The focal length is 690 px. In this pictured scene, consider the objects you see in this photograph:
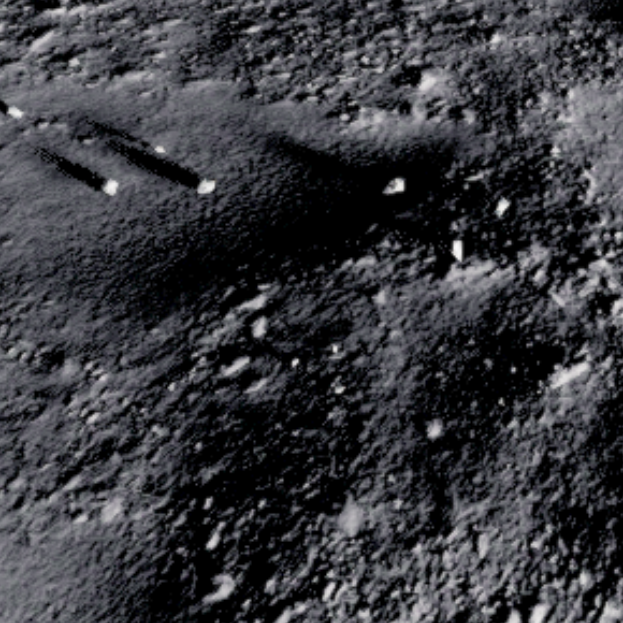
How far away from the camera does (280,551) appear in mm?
1384

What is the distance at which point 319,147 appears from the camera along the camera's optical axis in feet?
7.75

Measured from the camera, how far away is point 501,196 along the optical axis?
2177 mm

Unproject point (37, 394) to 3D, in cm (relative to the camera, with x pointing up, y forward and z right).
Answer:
(-18, 164, -62)

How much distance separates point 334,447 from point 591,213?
3.93ft

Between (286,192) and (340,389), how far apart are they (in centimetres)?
81

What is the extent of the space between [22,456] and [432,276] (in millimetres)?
1102

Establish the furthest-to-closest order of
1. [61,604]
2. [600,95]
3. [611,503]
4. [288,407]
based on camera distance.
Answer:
[600,95], [288,407], [611,503], [61,604]

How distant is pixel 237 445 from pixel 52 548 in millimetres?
397

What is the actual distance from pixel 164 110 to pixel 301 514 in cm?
167

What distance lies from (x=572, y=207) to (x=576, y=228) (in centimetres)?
11

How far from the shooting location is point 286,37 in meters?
2.97

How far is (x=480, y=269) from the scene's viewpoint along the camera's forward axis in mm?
1938

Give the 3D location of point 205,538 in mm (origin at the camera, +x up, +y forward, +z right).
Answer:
(-438, 1404, -202)

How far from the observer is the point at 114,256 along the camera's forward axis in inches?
77.4

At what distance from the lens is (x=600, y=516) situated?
1.42 m

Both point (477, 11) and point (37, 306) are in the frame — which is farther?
point (477, 11)

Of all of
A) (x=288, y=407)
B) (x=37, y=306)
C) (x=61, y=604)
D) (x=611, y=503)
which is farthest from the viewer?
(x=37, y=306)

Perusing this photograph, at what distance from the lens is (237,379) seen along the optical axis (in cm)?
167

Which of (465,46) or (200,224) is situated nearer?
(200,224)

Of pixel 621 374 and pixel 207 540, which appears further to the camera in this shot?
pixel 621 374

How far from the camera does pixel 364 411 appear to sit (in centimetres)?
161

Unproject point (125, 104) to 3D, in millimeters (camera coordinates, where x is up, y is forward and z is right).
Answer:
(773, 2557, -676)
